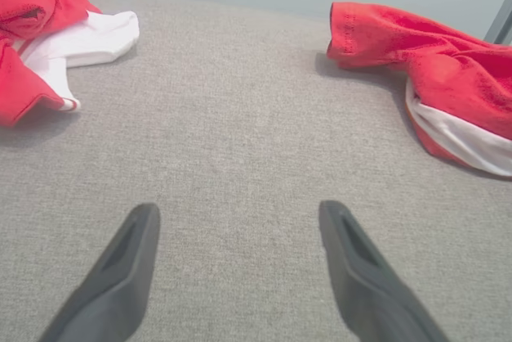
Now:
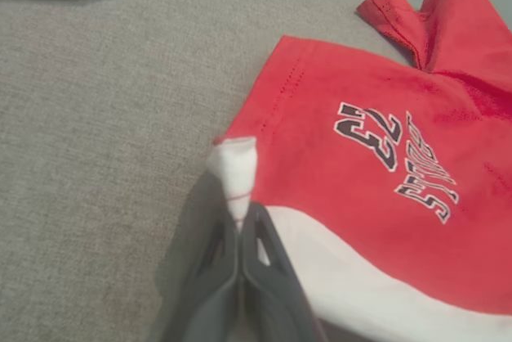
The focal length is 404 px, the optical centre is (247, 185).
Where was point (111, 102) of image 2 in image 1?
[144, 111]
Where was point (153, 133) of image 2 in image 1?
[171, 122]
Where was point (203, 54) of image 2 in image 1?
[195, 79]
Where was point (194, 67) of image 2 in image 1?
[190, 86]
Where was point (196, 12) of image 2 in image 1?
[187, 57]
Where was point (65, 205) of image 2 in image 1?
[129, 161]
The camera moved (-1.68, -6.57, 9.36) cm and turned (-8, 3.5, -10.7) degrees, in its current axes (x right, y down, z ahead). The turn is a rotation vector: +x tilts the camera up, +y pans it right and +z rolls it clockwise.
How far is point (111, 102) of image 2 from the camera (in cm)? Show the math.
In image 1: (144, 111)
Lens distortion: small
Corrected for the turn = (144, 111) rotated by (8, -3.5, 10.7) degrees = (135, 28)
Shift in y = 28 − 102 = -74 px
Pixels from centre = 28 − 185 = -157 px
Depth = (focal length × move down − pixels from centre × move ahead) ÷ shift = (404 × (-6.57) − (-157) × 9.36) ÷ (-74) = (-2654.28 − (-1469.52)) ÷ (-74) = -1184.76 ÷ (-74) = 16.0 cm
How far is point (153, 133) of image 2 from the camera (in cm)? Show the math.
In image 1: (171, 122)
Lens distortion: small
Corrected for the turn = (171, 122) rotated by (8, -3.5, 10.7) degrees = (161, 45)
Shift in y = 45 − 133 = -88 px
Pixels from centre = 45 − 185 = -140 px
Depth = (focal length × move down − pixels from centre × move ahead) ÷ shift = (404 × (-6.57) − (-140) × 9.36) ÷ (-88) = (-2654.28 − (-1310.4)) ÷ (-88) = -1343.88 ÷ (-88) = 15.3 cm
